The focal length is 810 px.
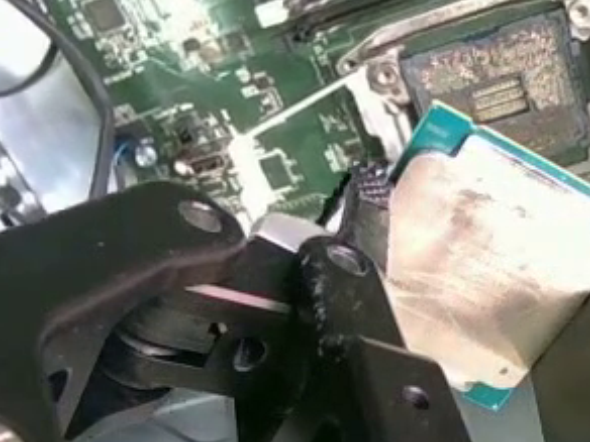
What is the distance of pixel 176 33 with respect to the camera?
30.0 cm

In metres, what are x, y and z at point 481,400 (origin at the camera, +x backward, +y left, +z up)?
(-0.157, -0.038, -0.036)

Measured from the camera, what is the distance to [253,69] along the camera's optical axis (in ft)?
0.99

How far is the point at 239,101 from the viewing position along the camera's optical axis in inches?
12.14

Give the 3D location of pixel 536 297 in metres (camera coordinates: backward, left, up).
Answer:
(-0.144, -0.045, -0.014)

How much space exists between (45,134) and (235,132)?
8.1 centimetres

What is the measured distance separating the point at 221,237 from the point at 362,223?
0.03 m

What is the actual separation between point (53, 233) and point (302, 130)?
22.2cm

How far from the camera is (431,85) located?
0.942 feet

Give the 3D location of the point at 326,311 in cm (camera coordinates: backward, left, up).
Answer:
(-9.9, -0.4, -1.1)

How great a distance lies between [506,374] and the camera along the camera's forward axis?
15.3cm

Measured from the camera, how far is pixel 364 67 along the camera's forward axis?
11.25 inches

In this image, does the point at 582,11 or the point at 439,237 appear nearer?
the point at 439,237

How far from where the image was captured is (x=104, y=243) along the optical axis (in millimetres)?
94

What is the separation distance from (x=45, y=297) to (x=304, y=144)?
234mm

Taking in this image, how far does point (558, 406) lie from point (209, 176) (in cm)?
21.2

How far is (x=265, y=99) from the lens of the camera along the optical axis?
0.31 meters

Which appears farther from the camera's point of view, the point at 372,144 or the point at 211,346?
the point at 372,144

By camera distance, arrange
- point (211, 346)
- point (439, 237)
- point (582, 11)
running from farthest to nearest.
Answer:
1. point (582, 11)
2. point (439, 237)
3. point (211, 346)

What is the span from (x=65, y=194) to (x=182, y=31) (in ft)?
0.32

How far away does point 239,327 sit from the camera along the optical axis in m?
0.11

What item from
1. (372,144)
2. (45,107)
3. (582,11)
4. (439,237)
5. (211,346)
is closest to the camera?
(211,346)
